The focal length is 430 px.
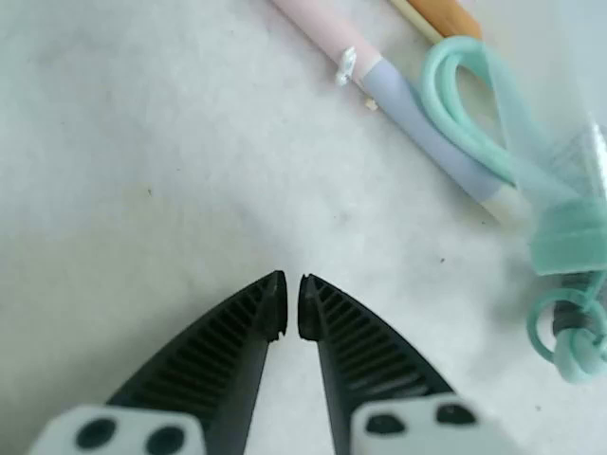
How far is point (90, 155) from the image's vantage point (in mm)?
140

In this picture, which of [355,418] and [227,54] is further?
[227,54]

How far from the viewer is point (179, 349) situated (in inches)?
3.78

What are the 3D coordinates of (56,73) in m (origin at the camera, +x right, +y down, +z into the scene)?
(-0.085, -0.051, 0.142)

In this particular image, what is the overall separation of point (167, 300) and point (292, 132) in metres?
0.070

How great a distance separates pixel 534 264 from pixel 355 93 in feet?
0.266

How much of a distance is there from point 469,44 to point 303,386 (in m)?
0.124

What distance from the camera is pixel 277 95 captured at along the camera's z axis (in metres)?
0.148

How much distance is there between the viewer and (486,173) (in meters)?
0.141

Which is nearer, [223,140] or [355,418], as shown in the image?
[355,418]

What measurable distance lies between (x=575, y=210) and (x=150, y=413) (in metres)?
0.121

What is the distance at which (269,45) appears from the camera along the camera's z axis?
0.150 metres

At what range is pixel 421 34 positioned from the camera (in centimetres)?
15.5

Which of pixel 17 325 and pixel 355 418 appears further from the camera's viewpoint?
pixel 17 325

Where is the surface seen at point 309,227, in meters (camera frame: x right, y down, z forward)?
(-0.001, 0.000, 0.145)

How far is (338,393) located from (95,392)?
9.0 cm

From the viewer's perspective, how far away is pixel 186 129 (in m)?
0.144

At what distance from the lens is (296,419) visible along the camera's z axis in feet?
0.454

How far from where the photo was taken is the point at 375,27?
154 millimetres

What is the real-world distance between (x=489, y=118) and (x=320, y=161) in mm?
63

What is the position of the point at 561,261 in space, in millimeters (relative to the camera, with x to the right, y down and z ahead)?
(72, 10, 125)
